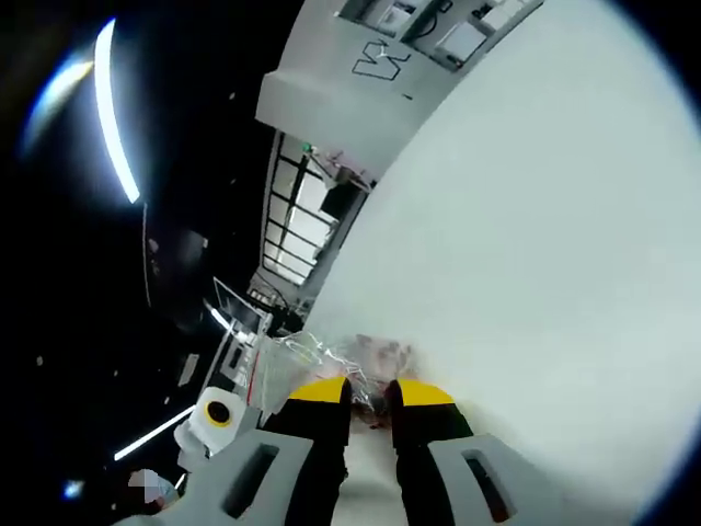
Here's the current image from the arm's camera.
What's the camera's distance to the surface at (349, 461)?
It's 14 cm away.
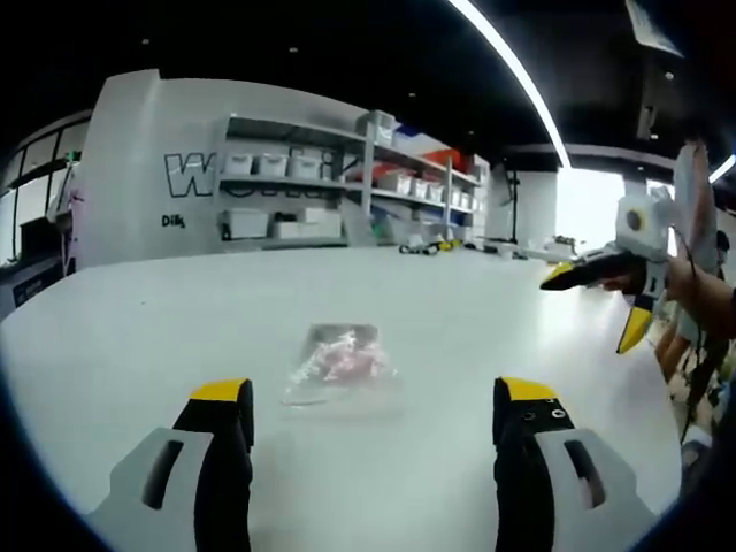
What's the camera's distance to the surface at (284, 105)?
It's 223 cm away.
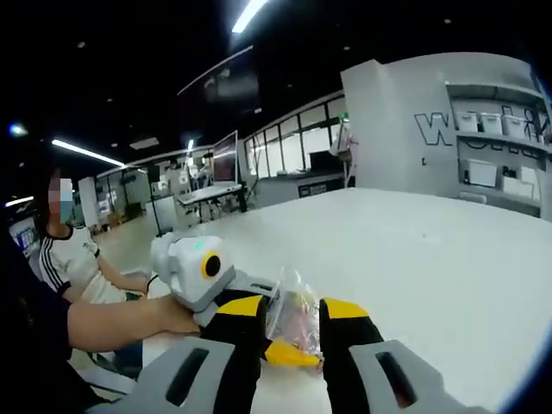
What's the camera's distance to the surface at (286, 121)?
It's 446 cm away.
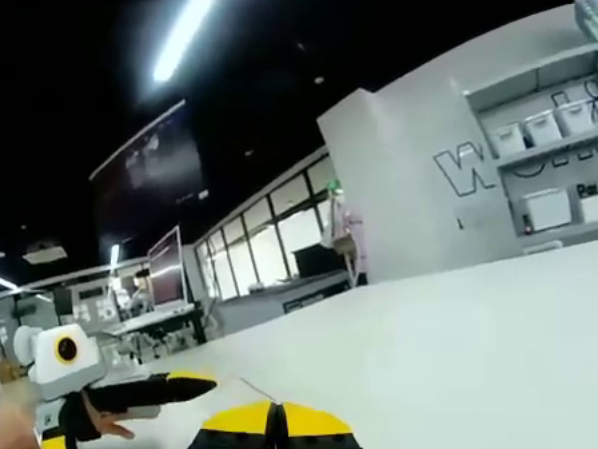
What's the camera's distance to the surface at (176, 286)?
It's 81 cm away.
